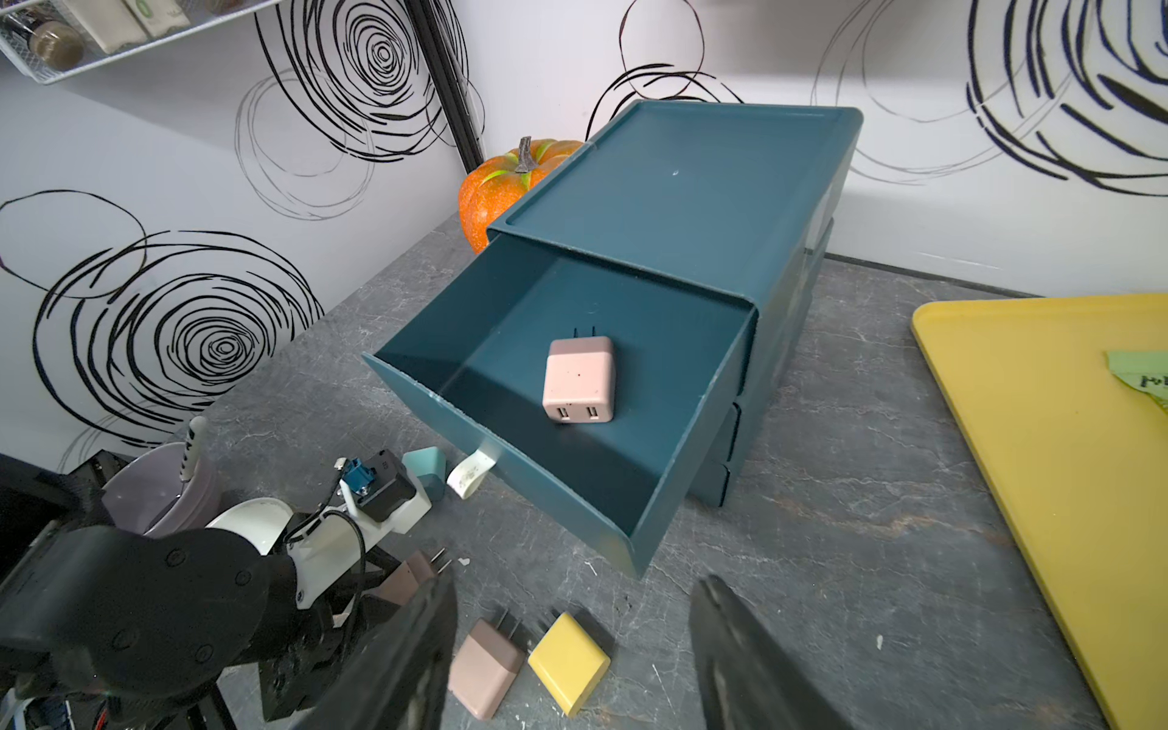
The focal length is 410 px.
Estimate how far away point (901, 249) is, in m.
0.503
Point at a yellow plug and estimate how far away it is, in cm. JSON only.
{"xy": [569, 662], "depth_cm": 28.5}
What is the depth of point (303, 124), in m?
0.620
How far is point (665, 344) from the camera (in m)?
0.277
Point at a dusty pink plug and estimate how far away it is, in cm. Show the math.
Position in the image: (581, 366)
Edge pixels: (545, 379), (614, 379)
Apparent size = 614 - 545 = 69 px
Real size ≈ 4.2 cm
Depth = focal length * real size / apparent size = 410 * 4.2 / 69 = 25.0 cm
